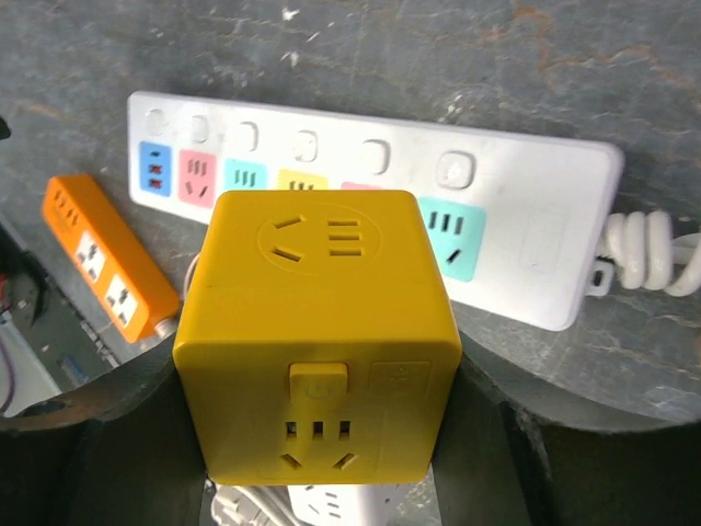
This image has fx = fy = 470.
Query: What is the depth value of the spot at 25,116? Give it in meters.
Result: Roughly 0.454 m.
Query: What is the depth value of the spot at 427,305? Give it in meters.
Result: Roughly 0.101 m.
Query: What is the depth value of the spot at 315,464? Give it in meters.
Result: Roughly 0.115 m.
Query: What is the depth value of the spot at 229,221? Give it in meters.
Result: Roughly 0.121 m.
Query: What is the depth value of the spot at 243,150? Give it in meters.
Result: Roughly 0.274 m.
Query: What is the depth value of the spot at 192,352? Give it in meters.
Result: Roughly 0.092 m.
